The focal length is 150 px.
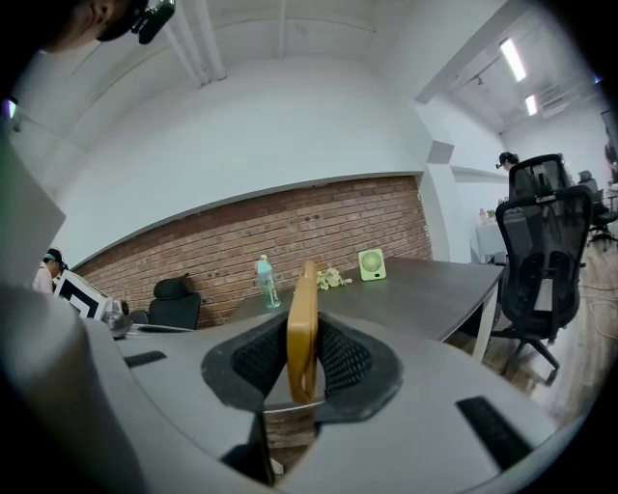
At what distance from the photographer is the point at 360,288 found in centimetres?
67.8

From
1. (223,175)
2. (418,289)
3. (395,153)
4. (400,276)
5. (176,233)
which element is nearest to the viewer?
(418,289)

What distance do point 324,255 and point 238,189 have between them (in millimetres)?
742

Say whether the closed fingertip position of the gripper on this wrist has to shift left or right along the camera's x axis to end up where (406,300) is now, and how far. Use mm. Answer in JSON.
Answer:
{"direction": "right", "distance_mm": 366}

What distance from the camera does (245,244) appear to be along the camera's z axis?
983 mm

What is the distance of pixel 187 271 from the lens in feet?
3.015

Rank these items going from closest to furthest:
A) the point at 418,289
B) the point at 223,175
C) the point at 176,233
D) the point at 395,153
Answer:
1. the point at 418,289
2. the point at 223,175
3. the point at 176,233
4. the point at 395,153

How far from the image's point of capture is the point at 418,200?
1183 mm

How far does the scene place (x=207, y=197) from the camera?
82.4 centimetres

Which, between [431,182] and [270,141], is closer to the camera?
[270,141]

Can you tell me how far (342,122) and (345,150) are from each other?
29.1 cm

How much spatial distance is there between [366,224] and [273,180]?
0.760m

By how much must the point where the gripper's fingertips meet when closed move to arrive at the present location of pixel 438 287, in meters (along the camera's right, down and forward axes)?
(0.521, 0.117, 0.333)

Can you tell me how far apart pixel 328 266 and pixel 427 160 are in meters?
1.289

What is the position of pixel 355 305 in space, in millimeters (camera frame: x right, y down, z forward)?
(195, 246, 536)

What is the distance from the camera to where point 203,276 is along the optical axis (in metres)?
0.934

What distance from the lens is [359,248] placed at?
3.555 feet

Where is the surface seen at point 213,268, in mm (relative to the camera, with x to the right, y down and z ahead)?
(-673, 184, 948)

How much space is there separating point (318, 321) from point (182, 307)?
1.084m

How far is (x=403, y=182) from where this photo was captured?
116.3 centimetres

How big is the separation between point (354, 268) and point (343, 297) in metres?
0.476

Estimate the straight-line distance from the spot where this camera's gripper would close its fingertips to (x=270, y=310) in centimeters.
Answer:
66.1

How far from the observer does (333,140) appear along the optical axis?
94.2 cm

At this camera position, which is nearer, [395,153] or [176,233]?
[176,233]

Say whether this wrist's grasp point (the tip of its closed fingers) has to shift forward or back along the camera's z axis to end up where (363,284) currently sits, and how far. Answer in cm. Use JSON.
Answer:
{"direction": "forward", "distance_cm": 62.6}

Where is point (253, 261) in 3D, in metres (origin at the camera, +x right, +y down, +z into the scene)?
(-0.373, 0.130, 0.986)

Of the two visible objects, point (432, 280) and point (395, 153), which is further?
point (395, 153)
